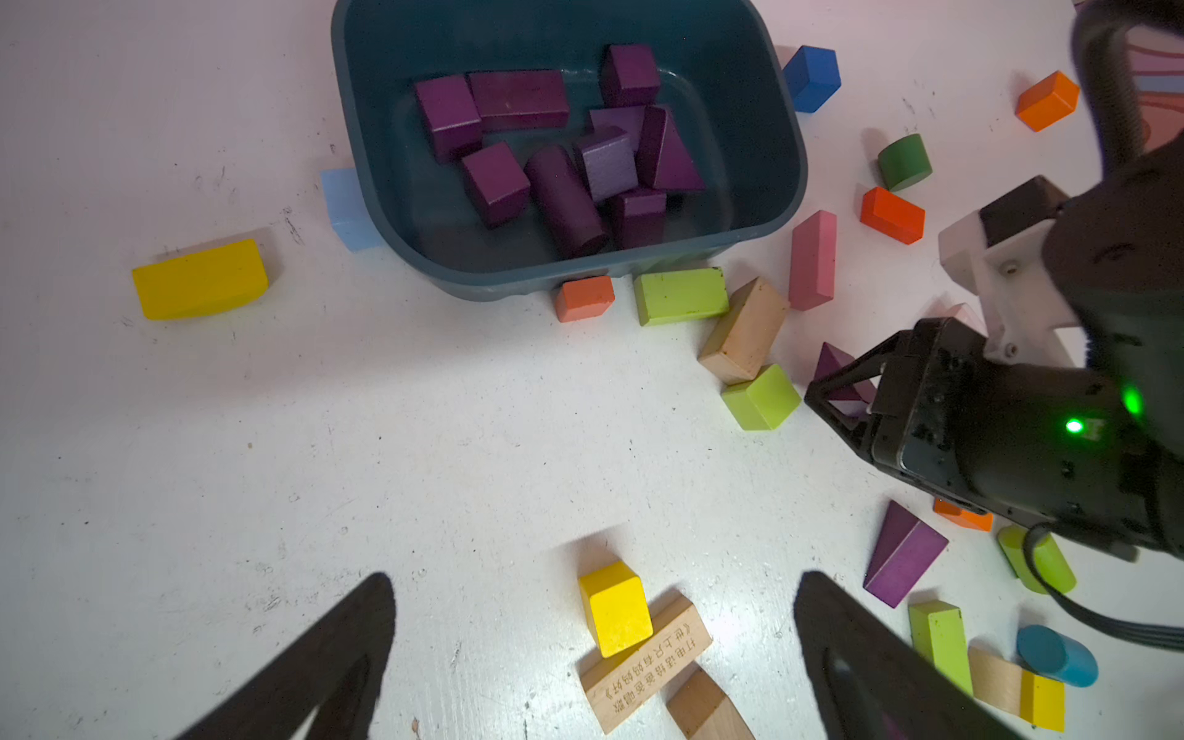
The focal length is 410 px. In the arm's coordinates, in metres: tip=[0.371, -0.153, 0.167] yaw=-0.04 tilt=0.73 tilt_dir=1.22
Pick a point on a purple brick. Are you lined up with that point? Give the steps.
Purple brick: at (446, 98)
Going straight down, the gripper lands at: (524, 516)
Error right in the picture: about -0.055 m
Error up in the picture: about 0.213 m
Picture right, in the arm's axes = (cos(yaw), sin(yaw)) = (cos(-0.04), sin(-0.04)) = (0.999, -0.040)
Picture up, in the arm's axes = (-sin(yaw), cos(yaw)) = (0.040, 0.999)
Move = error right * picture right + error up * picture up = -0.055 * (0.999, -0.040) + 0.213 * (0.040, 0.999) = (-0.046, 0.215) m
Target = tip + move = (0.371, -0.153) + (-0.046, 0.215) = (0.325, 0.062) m
Distance to move = sqrt((-0.046)^2 + 0.215^2) = 0.220 m
Lined up (within 0.02 m)? 0.220 >= 0.02, so no
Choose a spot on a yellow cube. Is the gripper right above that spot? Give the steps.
Yellow cube: at (614, 607)
Going straight down, the gripper lands at: (524, 516)
Error right in the picture: about 0.045 m
Error up in the picture: about -0.040 m
Picture right, in the arm's axes = (cos(yaw), sin(yaw)) = (cos(-0.04), sin(-0.04)) = (0.999, -0.040)
Picture up, in the arm's axes = (-sin(yaw), cos(yaw)) = (0.040, 0.999)
Move = error right * picture right + error up * picture up = 0.045 * (0.999, -0.040) + (-0.040) * (0.040, 0.999) = (0.043, -0.042) m
Target = tip + move = (0.371, -0.153) + (0.043, -0.042) = (0.414, -0.195) m
Distance to move = sqrt(0.043^2 + (-0.042)^2) = 0.060 m
Lined up (within 0.02 m)? 0.060 >= 0.02, so no
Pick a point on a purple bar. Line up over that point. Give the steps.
Purple bar: at (561, 196)
Going straight down, the gripper lands at: (524, 516)
Error right in the picture: about 0.012 m
Error up in the picture: about 0.170 m
Picture right, in the arm's axes = (cos(yaw), sin(yaw)) = (cos(-0.04), sin(-0.04)) = (0.999, -0.040)
Picture up, in the arm's axes = (-sin(yaw), cos(yaw)) = (0.040, 0.999)
Move = error right * picture right + error up * picture up = 0.012 * (0.999, -0.040) + 0.170 * (0.040, 0.999) = (0.019, 0.169) m
Target = tip + move = (0.371, -0.153) + (0.019, 0.169) = (0.390, 0.016) m
Distance to move = sqrt(0.019^2 + 0.169^2) = 0.170 m
Lined up before moving (within 0.02 m)? 0.170 >= 0.02, so no
